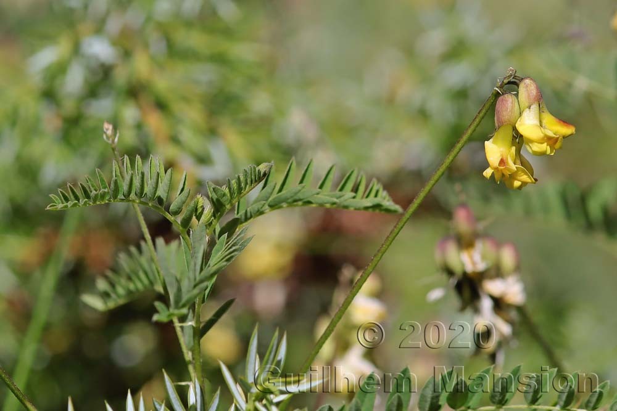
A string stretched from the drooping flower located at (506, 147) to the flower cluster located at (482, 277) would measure 57 millimeters.
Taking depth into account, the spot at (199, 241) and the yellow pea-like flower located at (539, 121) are 57 millimeters apart.
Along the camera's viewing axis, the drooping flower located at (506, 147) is 150 millimeters out.
